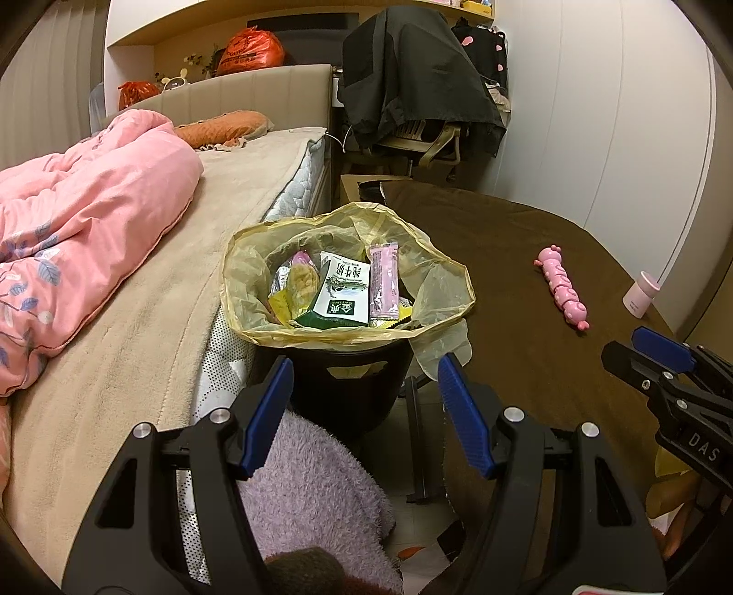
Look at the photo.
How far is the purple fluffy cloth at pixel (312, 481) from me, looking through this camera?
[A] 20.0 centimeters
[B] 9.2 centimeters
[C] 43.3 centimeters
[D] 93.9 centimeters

A

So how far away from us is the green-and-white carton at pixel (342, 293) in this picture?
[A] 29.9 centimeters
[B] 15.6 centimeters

A

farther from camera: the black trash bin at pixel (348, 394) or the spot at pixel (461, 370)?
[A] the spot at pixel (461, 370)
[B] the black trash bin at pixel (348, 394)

B

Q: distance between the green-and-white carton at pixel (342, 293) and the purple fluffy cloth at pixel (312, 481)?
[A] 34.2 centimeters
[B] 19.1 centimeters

B

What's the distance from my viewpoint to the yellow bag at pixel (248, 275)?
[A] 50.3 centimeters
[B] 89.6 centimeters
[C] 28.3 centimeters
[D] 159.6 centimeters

C

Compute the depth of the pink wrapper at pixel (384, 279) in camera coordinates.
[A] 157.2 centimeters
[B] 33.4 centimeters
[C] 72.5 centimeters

B

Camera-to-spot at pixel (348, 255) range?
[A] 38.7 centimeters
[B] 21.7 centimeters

A

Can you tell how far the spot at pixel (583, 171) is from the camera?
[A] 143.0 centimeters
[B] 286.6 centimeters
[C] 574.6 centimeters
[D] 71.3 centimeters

D

